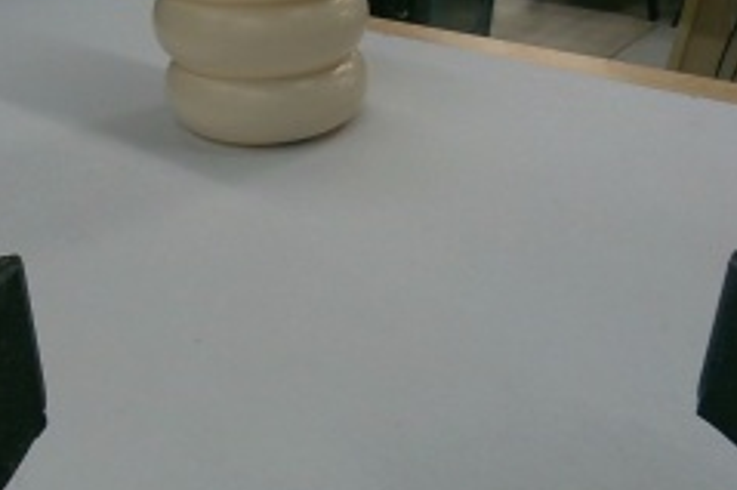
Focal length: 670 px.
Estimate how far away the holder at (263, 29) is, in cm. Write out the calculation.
Real size ≈ 9.5 cm
Edge pixels: (155, 32), (362, 32)
Size in the image = 362 - 155 = 207 px
Depth = focal length × real size / size in the image = 670 × 9.5 / 207 = 30.7 cm
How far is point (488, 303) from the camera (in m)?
0.223
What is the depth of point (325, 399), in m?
0.191
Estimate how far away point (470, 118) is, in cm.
35.1
